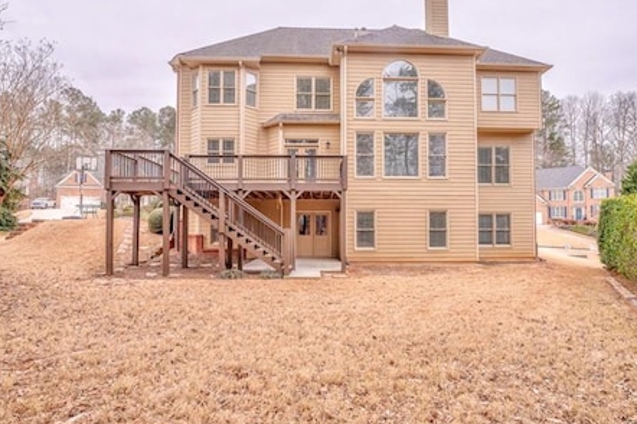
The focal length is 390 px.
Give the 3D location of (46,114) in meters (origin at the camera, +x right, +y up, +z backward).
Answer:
(-16.55, 5.97, -25.34)

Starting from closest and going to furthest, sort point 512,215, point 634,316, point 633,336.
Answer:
point 633,336, point 634,316, point 512,215

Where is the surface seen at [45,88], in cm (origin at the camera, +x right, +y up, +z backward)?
(-1592, 724, -2428)

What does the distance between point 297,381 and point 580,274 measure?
11.3 metres

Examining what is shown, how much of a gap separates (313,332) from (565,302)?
5.19 metres

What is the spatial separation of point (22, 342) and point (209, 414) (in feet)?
10.9

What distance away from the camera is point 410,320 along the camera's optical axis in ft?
20.5

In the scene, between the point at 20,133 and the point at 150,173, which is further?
the point at 20,133

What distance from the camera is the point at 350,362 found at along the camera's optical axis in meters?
4.40

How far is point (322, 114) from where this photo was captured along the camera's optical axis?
50.6ft

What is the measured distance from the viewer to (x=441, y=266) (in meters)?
13.5

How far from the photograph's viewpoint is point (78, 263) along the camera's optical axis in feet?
41.1

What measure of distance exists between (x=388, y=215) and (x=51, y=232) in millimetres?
14007

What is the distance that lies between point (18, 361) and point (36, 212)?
35.8m

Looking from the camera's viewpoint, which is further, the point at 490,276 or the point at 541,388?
the point at 490,276

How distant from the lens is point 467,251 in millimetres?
14257

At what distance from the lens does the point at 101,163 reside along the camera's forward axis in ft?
187

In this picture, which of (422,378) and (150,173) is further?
(150,173)

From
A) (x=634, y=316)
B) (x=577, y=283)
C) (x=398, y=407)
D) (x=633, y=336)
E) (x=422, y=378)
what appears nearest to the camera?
(x=398, y=407)

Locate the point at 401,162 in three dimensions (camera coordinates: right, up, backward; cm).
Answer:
(316, 186, -1448)

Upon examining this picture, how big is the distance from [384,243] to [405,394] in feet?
35.4

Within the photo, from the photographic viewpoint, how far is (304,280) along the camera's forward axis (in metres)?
10.6

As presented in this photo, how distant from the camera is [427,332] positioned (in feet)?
18.2
